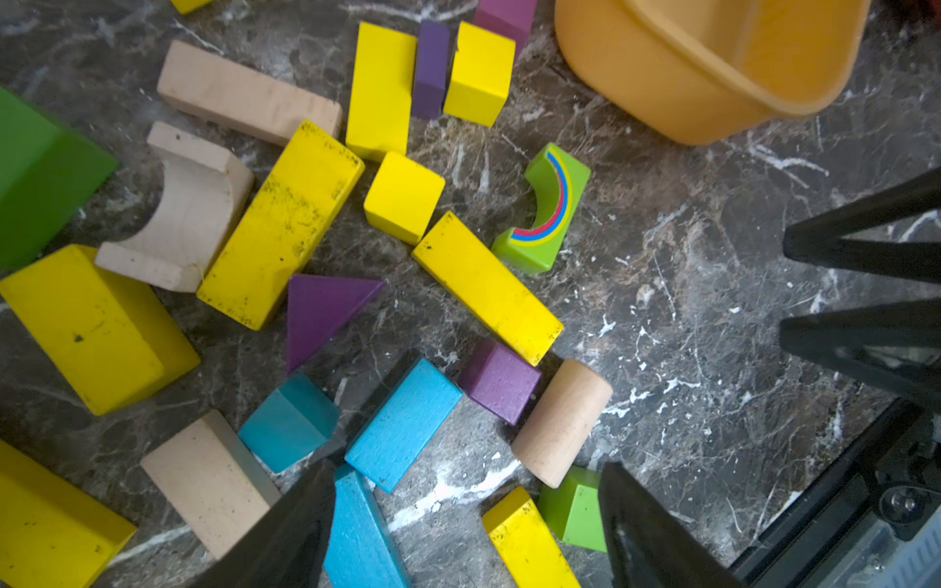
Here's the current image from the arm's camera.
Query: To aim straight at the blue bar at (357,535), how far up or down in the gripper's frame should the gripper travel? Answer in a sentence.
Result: Move 0.083m down.
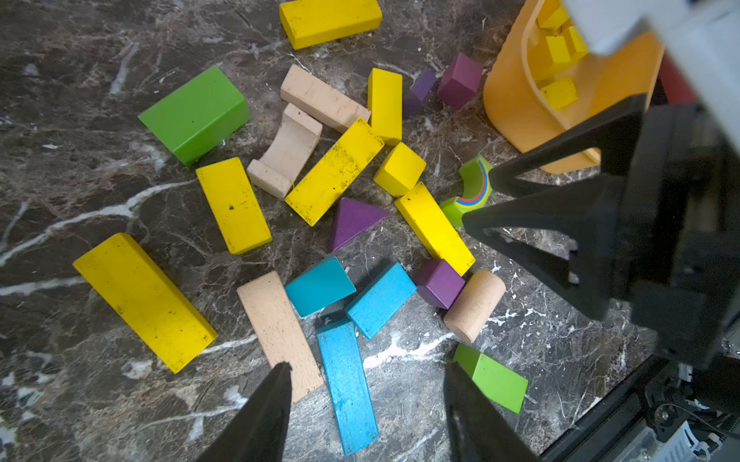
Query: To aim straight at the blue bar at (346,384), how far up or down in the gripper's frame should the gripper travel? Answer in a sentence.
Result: Move 0.102m down.
